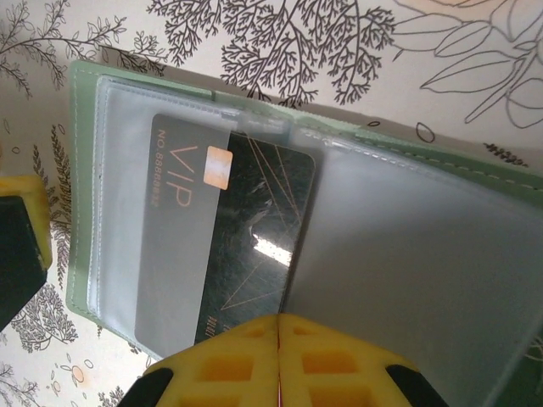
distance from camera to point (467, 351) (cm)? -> 7.9 cm
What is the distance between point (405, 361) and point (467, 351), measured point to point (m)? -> 0.026 m
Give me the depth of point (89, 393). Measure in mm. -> 165 mm
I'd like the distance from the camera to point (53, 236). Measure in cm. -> 15.5 cm
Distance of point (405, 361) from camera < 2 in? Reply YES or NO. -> NO
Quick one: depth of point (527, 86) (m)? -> 0.068 m
